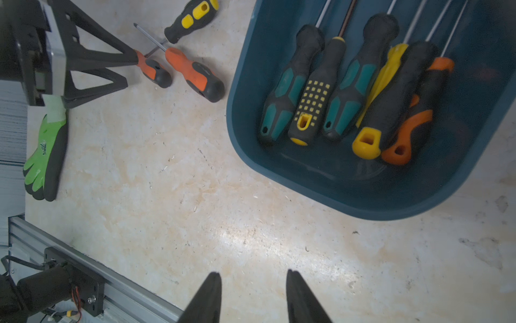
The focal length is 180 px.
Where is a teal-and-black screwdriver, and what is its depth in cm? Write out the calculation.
Pixel: (348, 98)
Edge pixels: (350, 63), (375, 75)
Size in the image = √((375 − 350)² + (75 − 63)²) = 28 px
True size ≈ 2.3 cm
Depth = focal length × true size ÷ size in the image = 180 × 2.3 ÷ 28 = 14.8 cm
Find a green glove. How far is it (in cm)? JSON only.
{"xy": [43, 165], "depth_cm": 37.0}
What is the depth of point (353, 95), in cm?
15.0
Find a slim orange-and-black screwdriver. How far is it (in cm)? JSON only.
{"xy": [416, 127], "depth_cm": 13.8}
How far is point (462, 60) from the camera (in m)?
0.139
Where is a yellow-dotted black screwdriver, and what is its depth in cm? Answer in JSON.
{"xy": [309, 117], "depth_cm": 16.5}
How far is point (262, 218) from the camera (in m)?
0.216
